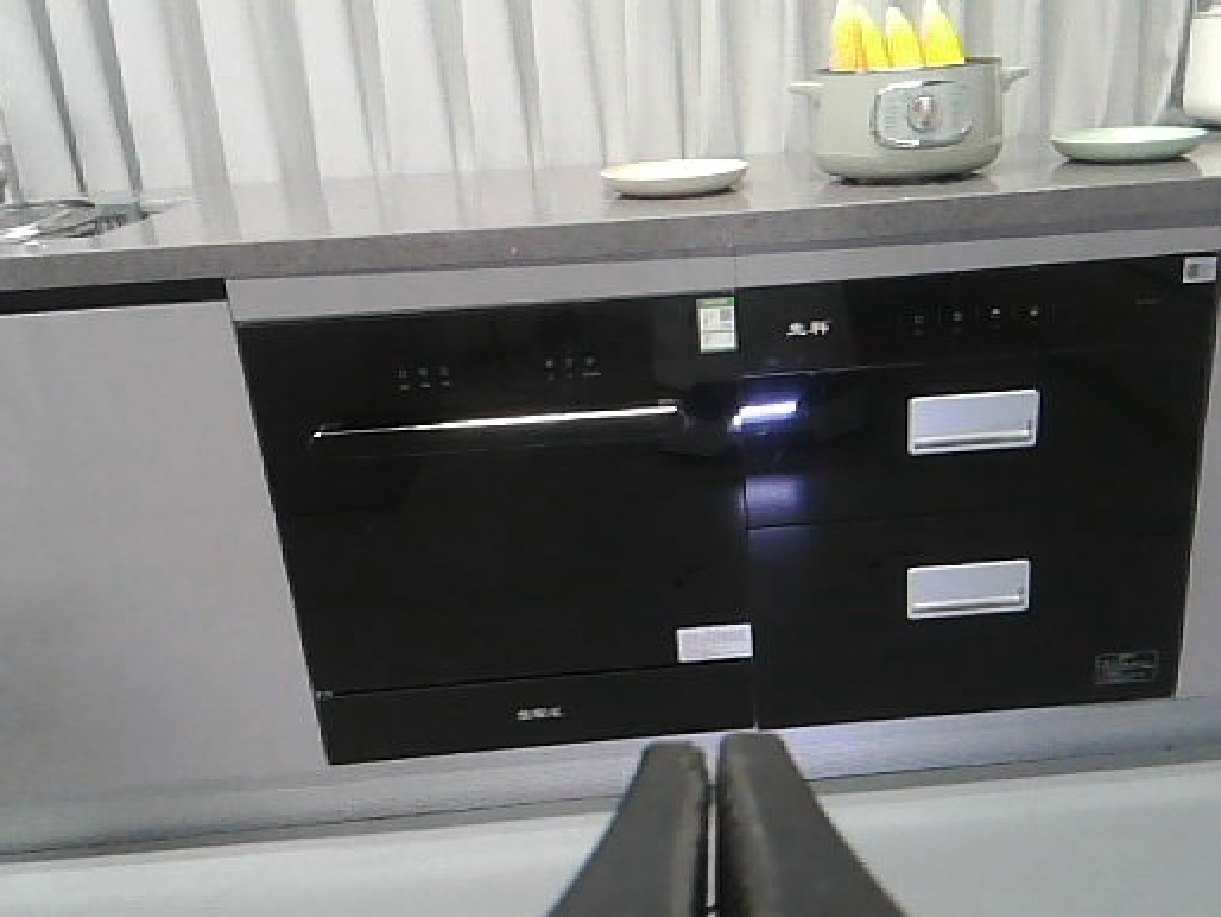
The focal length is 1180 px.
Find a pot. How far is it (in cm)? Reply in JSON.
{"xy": [889, 124], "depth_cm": 142.5}
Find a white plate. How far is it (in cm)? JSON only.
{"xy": [678, 176], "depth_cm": 148.2}
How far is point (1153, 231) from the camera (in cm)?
140.1
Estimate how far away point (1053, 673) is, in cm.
164.3
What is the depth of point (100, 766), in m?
1.596
